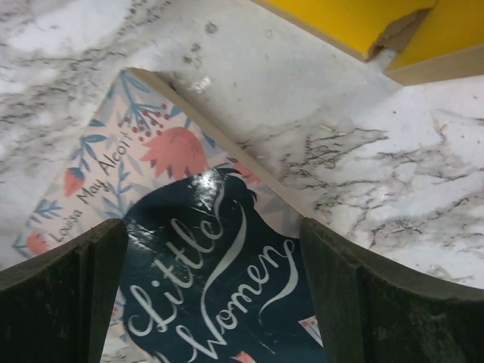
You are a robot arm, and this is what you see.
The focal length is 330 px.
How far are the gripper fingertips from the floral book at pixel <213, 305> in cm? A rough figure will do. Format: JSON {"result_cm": 5}
